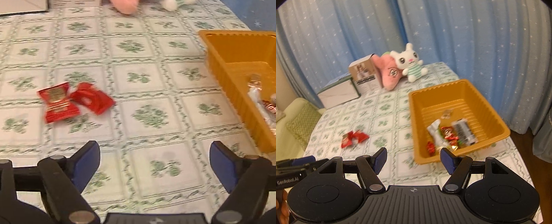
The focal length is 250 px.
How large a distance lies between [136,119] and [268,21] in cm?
82.7

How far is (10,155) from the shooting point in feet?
0.994

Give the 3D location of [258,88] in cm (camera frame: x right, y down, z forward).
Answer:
(22.8, -4.1, 43.6)

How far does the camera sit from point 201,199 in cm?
29.1

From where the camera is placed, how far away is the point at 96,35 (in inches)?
19.64

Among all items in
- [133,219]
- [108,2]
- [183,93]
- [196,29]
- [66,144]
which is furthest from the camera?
[108,2]

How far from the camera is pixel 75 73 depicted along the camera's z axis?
1.375 ft

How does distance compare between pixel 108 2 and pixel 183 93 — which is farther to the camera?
pixel 108 2

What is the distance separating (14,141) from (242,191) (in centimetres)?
31.9

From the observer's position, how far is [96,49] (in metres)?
0.464

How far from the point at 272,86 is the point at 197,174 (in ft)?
0.872

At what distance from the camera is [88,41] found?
48.0 centimetres

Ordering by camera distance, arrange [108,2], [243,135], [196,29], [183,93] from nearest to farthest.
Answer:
1. [243,135]
2. [183,93]
3. [196,29]
4. [108,2]

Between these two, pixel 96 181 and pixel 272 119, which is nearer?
pixel 96 181

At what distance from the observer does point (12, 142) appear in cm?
31.6

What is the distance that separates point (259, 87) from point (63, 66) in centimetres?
36.3

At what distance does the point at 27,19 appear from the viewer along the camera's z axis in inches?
20.53

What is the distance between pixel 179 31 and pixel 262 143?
326 millimetres

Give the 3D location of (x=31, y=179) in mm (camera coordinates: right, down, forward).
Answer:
(-41, 27, 90)

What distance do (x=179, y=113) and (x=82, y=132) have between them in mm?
149

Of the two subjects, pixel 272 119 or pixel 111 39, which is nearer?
pixel 272 119

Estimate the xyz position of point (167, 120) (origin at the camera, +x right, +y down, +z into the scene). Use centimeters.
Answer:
(4.4, 1.2, 37.2)

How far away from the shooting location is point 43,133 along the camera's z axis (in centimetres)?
33.4
